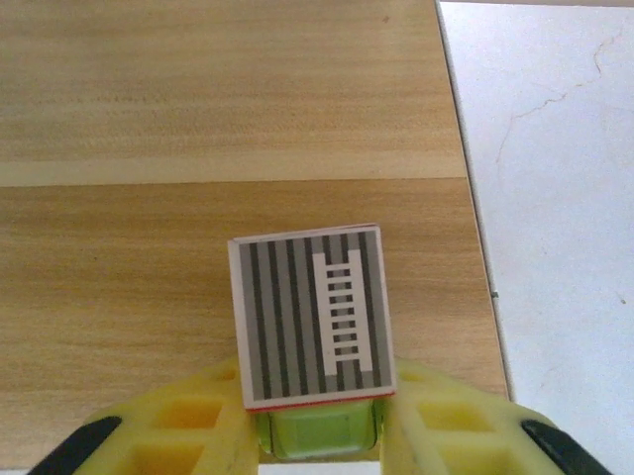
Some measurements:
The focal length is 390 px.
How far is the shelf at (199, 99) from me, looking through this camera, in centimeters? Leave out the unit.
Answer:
13.6
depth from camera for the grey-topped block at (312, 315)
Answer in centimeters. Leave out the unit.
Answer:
6.5
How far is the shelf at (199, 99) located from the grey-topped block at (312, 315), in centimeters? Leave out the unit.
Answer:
10.2
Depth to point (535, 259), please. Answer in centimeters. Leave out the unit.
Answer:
28.1
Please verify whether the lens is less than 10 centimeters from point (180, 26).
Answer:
no
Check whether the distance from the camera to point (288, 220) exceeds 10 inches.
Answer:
no
